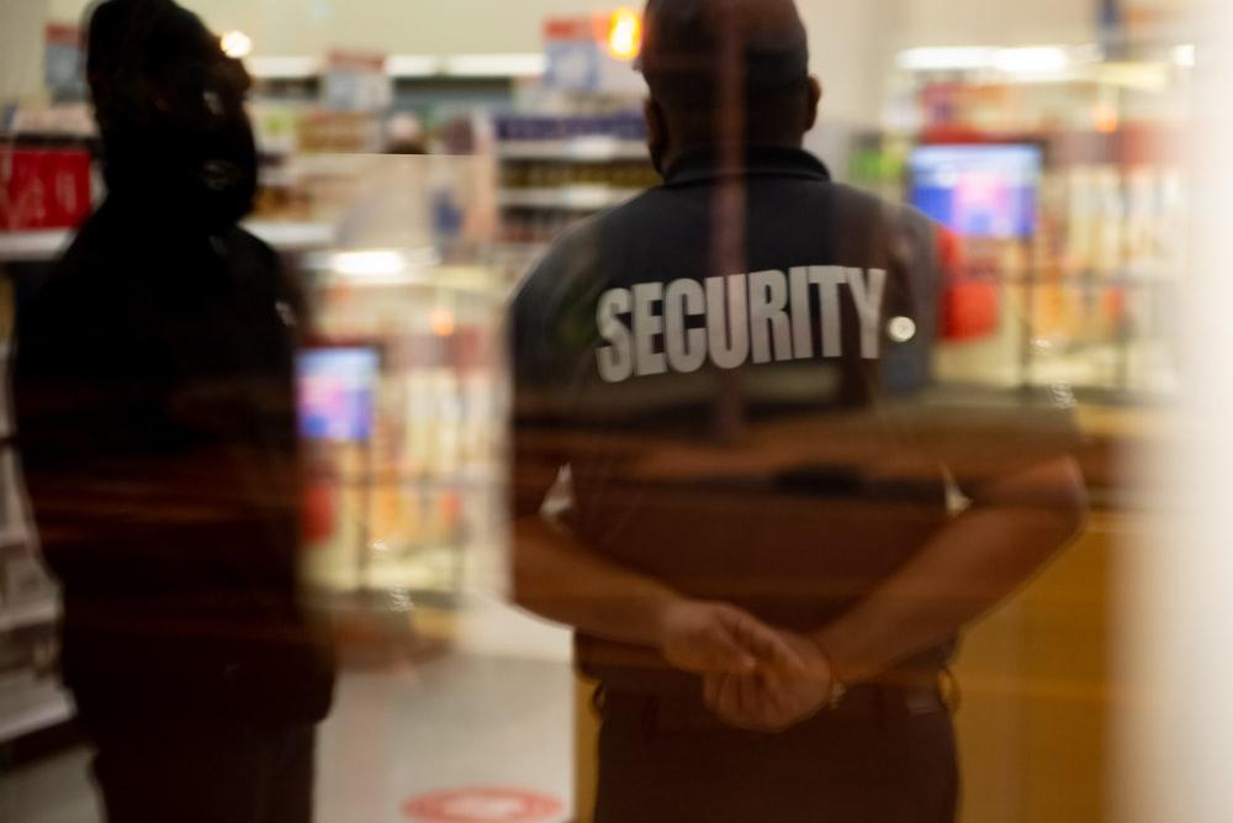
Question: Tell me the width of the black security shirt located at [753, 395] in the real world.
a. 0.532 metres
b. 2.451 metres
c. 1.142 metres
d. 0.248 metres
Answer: a

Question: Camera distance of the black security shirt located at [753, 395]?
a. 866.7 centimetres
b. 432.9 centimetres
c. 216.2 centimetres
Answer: c

